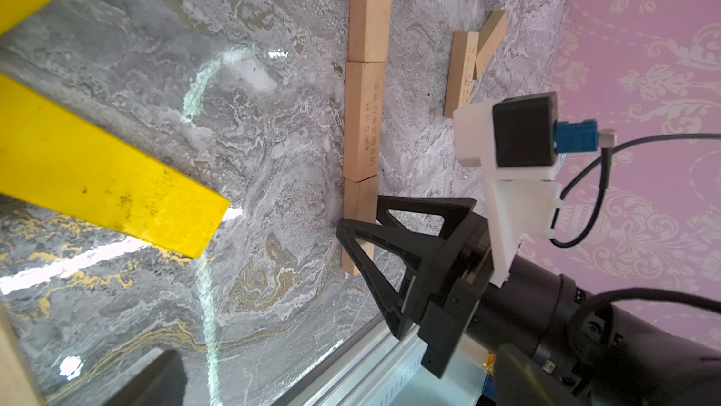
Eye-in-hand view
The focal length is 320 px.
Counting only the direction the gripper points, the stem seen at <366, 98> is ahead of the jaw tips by 148 millimeters.
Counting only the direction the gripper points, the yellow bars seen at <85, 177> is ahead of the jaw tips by 38 millimeters.
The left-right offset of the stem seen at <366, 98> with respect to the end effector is 17 millimeters right.
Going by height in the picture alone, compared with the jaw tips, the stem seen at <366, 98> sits higher.
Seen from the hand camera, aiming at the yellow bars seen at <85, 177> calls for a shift up.
